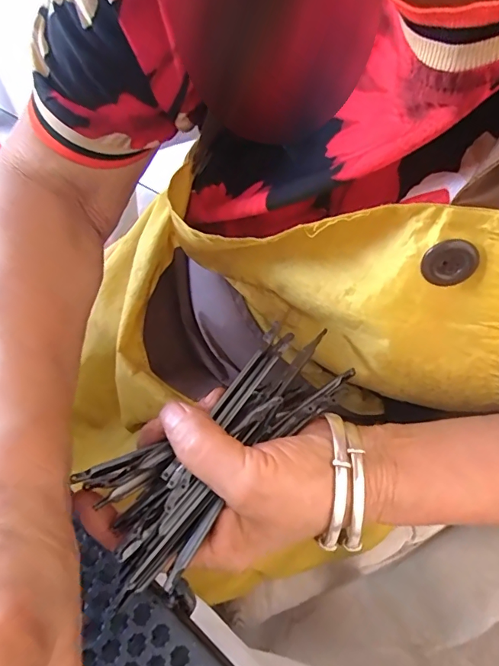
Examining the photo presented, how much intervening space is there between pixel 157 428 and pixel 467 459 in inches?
5.99

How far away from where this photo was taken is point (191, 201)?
0.960 ft

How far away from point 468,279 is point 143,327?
0.26 metres

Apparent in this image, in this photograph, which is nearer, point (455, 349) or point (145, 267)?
point (455, 349)

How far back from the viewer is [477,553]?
0.752ft

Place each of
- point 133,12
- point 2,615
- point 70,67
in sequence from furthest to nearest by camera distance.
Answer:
point 70,67 → point 133,12 → point 2,615

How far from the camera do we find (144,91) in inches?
8.89

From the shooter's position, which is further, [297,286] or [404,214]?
[297,286]

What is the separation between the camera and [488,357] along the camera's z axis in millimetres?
234

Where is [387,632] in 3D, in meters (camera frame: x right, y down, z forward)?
(0.086, 0.187, 0.275)

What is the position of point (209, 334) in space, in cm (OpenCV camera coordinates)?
(-3.4, 0.2, 37.4)

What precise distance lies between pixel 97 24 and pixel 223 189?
10.8cm

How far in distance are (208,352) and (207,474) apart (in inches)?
7.84

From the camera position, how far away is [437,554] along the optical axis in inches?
9.25

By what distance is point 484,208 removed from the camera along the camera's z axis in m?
0.18

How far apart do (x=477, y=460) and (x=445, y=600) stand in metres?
0.08

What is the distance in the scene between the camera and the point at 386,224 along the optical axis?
216 millimetres

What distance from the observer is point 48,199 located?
0.25m

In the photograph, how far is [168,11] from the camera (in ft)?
0.63

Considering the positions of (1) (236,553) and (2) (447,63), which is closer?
(2) (447,63)

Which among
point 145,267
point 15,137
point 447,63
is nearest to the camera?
point 447,63

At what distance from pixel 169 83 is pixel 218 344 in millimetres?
202

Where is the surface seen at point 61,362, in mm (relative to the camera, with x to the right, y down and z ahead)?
(-100, 16, 234)
